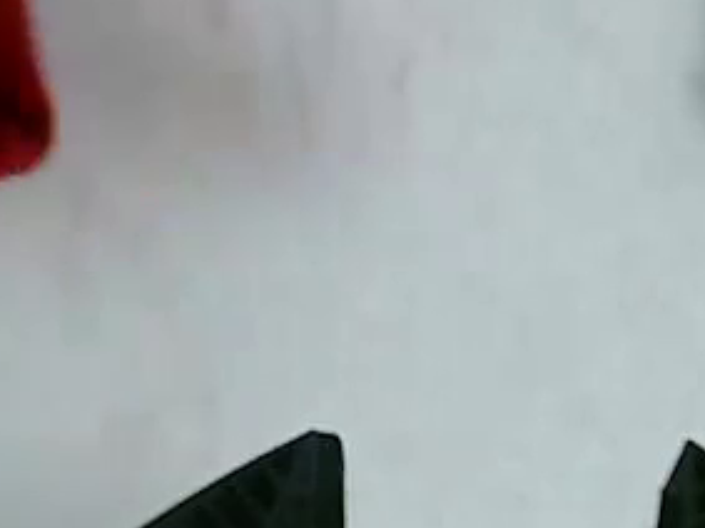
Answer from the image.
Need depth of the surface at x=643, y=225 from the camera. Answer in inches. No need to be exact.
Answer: The depth is 8 in.
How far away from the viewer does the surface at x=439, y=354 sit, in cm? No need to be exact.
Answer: Close to 20 cm.
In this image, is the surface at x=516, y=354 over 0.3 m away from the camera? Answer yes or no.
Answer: no
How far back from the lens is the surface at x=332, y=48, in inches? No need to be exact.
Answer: Approximately 8 in.
